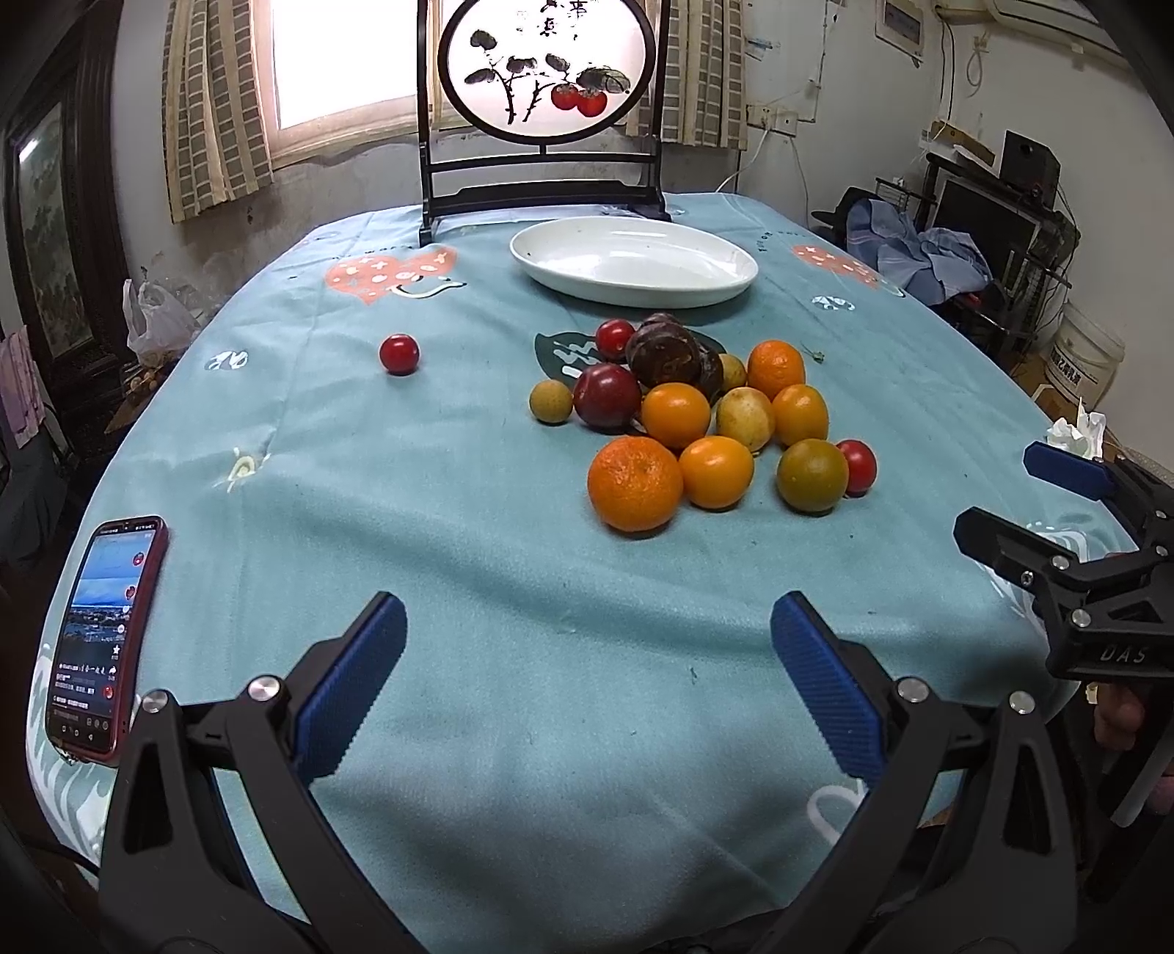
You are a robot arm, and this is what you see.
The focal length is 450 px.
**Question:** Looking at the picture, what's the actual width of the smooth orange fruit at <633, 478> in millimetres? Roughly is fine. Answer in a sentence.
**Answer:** A gripper closing on the smooth orange fruit at <633, 478> needs an opening of about 43 mm.

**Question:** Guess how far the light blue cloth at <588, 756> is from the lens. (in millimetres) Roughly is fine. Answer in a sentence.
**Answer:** The camera depth at the light blue cloth at <588, 756> is 130 mm.

